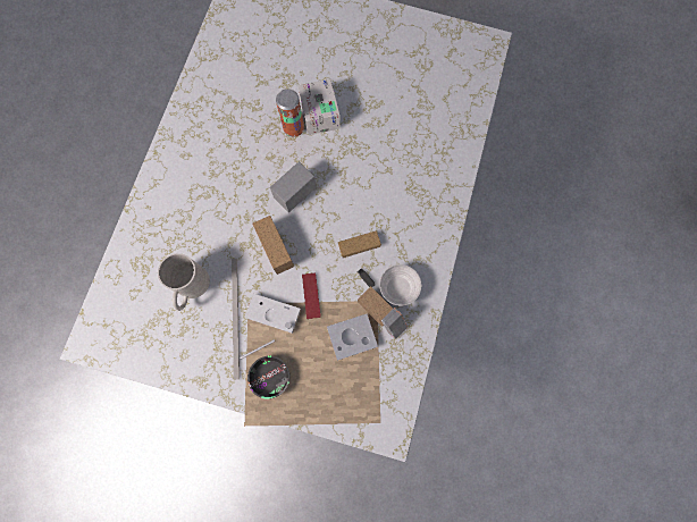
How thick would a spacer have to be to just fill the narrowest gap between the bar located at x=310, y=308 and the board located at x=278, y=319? 1 centimetre.
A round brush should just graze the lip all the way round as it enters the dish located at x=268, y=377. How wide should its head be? 8 centimetres.
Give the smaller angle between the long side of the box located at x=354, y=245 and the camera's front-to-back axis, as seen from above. 73°.
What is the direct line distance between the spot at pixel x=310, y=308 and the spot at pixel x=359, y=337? 13 centimetres.
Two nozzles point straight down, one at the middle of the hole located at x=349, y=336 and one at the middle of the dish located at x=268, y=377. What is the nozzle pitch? 20 centimetres.
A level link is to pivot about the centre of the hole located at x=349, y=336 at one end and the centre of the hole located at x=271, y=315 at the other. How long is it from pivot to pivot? 18 centimetres.
